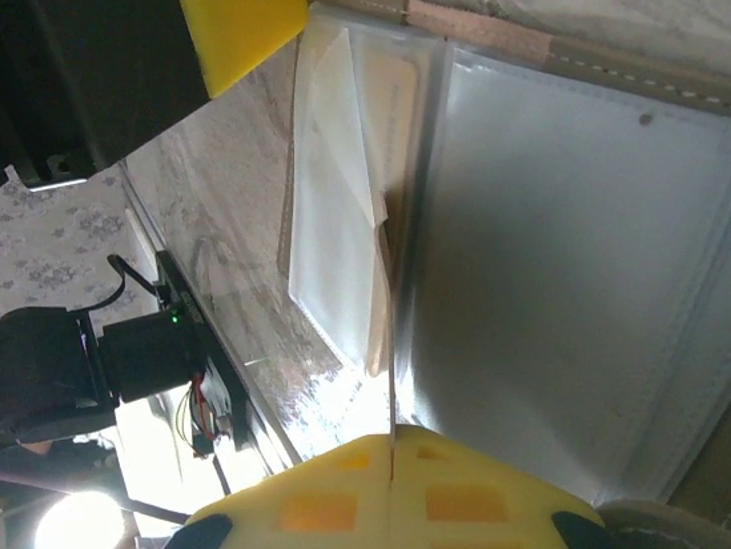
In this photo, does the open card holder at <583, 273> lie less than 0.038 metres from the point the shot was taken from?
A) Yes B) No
B)
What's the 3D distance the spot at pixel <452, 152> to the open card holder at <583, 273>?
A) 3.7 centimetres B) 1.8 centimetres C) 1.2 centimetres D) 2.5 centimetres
A)
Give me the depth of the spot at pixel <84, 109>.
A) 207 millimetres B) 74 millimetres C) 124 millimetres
C)
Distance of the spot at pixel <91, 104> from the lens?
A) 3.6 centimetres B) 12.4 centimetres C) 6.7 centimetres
B)
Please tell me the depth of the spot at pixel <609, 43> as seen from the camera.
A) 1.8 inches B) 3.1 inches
B)
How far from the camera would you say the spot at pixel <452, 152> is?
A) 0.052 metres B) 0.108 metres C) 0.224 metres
B)
